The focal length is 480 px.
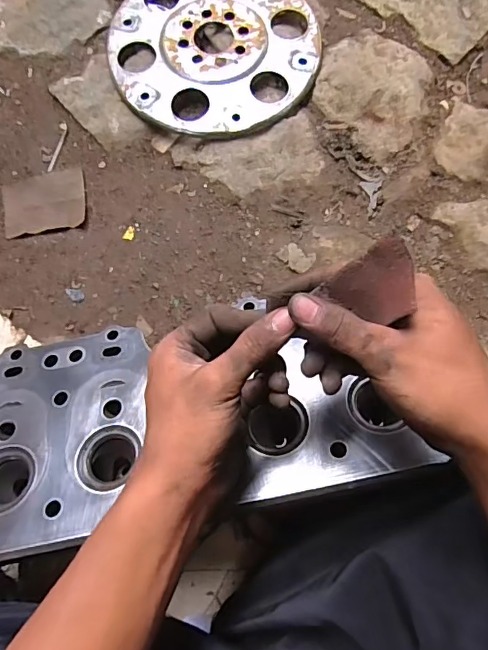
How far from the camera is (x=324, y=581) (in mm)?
347

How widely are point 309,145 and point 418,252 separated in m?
0.184

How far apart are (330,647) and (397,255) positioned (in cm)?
29.8

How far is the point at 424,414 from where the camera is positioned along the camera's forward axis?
24.5 cm

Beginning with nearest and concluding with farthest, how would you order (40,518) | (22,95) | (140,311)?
(40,518) < (140,311) < (22,95)

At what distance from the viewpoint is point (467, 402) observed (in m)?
0.240

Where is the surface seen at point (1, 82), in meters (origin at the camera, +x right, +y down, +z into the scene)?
(-0.300, -0.301, 0.602)

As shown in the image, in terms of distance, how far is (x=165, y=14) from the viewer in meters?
0.605

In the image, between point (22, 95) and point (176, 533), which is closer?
point (176, 533)

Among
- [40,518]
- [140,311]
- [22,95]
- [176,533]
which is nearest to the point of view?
[176,533]

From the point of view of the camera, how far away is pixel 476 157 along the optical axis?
576mm

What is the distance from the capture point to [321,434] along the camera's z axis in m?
0.357

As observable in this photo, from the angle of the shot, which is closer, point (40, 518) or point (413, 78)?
point (40, 518)

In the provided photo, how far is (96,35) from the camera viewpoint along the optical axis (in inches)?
24.21

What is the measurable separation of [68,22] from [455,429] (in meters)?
0.665

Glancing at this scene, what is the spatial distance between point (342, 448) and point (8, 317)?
401 mm

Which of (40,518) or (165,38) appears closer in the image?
(40,518)

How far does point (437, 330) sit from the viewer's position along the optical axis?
25.0 cm

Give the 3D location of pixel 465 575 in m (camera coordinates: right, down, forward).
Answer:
(0.145, 0.163, 0.311)

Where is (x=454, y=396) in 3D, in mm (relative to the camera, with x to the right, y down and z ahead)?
(106, 36, 241)

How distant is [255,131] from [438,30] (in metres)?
0.285

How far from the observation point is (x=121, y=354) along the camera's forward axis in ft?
1.378

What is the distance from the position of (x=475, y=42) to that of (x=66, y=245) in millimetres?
581
